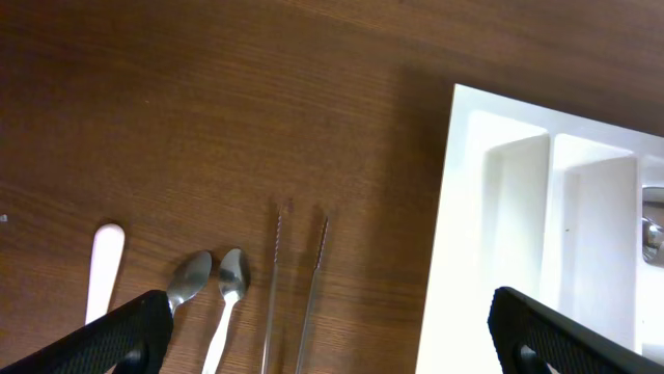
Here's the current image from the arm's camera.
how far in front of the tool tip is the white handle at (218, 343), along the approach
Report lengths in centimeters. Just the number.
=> 11.4
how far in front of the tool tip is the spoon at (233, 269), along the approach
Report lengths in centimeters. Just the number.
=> 14.8
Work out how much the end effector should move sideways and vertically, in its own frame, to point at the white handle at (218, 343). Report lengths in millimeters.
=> left: 91, then down: 157
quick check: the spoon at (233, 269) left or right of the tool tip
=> left
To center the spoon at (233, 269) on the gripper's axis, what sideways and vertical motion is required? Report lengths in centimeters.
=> left: 8.1, then down: 11.0
